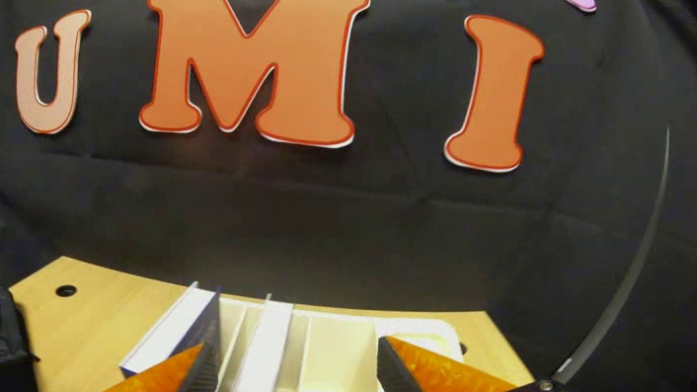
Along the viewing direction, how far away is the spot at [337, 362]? about 381 mm
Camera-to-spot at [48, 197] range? about 476 mm
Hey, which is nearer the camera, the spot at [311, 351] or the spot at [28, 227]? the spot at [311, 351]
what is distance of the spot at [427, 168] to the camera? about 515 mm
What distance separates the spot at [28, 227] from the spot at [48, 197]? about 176 mm
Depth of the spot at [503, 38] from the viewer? about 439 mm
